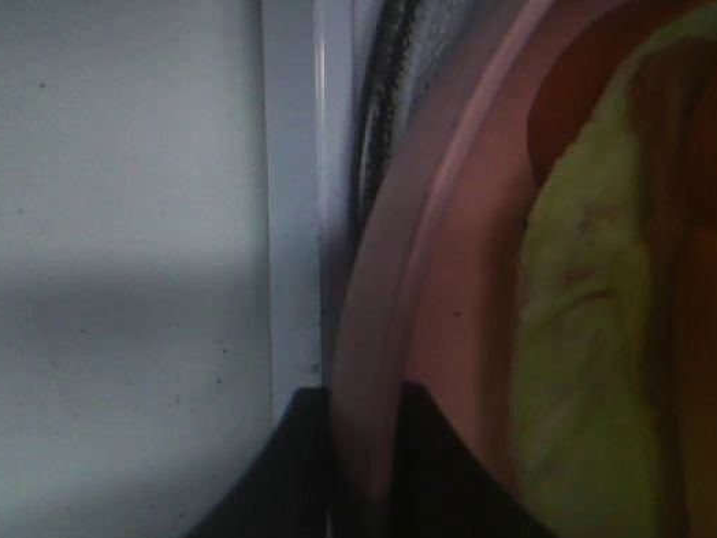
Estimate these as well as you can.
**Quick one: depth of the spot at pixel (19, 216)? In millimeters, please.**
151 mm

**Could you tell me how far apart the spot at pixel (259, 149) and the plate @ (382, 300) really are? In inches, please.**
3.5 in

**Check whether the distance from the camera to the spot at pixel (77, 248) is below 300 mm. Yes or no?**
yes

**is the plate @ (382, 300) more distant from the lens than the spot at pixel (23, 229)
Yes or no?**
no

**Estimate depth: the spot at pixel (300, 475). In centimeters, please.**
8.6 cm

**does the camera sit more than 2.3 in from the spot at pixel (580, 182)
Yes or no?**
yes

